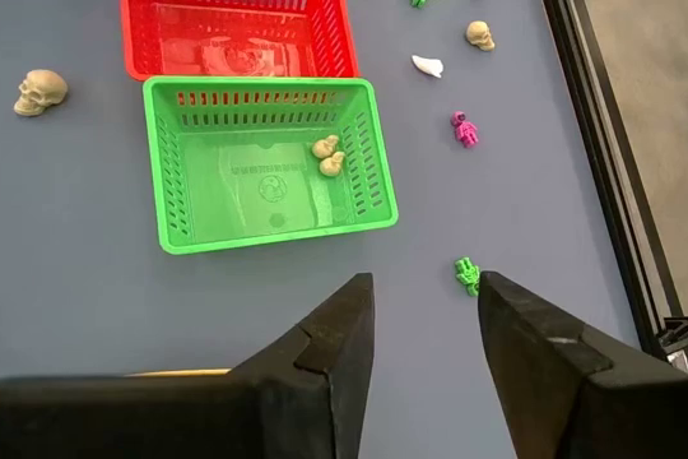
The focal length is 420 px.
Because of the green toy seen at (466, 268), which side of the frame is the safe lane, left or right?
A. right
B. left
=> B. left
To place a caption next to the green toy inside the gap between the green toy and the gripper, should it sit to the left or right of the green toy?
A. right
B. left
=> B. left
